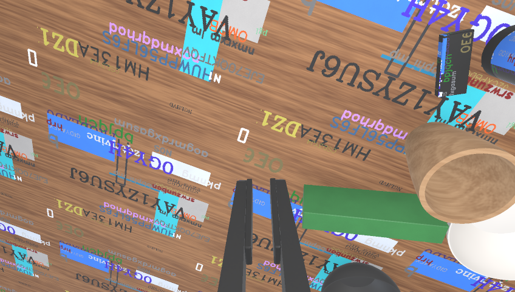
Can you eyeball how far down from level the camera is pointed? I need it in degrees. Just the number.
61
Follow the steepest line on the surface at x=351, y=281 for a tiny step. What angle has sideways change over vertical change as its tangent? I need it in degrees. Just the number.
90
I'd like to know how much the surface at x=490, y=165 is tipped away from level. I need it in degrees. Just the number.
82
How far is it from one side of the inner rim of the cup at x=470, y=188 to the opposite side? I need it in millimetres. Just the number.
68
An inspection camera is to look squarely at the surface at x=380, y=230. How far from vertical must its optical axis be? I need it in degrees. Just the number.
0
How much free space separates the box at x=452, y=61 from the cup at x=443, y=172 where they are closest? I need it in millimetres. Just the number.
28
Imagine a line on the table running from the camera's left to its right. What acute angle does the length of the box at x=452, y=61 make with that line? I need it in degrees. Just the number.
77
